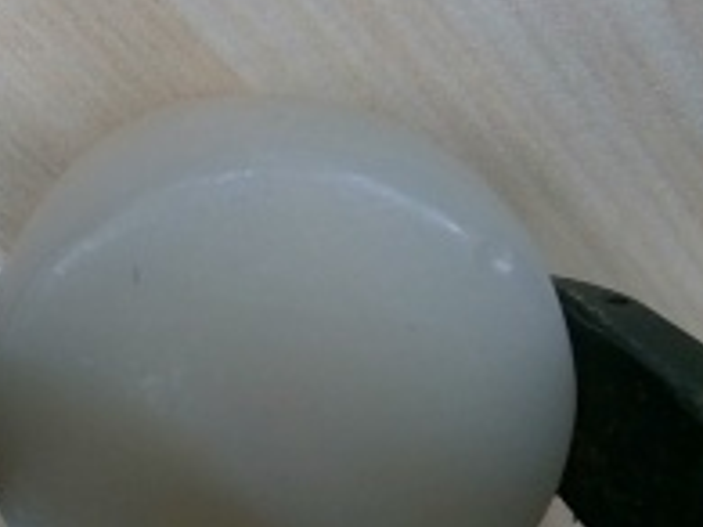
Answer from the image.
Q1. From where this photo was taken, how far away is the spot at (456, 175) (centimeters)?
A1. I'd estimate 8.1cm.

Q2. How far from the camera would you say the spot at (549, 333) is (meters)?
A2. The spot at (549, 333) sits about 0.085m away.

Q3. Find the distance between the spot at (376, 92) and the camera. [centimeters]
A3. Estimated at 11.6cm.

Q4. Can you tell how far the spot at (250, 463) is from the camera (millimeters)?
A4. That's 77mm.

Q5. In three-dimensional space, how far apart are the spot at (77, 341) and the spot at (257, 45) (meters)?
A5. The distance is about 0.056m.

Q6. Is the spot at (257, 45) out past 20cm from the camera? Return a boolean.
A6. false

